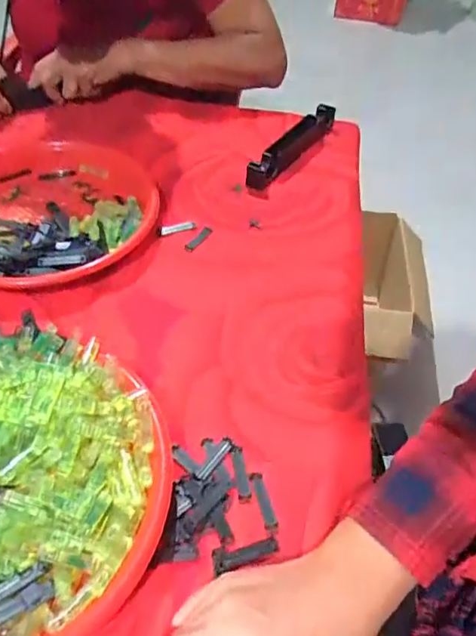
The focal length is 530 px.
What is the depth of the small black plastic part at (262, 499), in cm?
38.6
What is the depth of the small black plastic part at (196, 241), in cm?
58.7
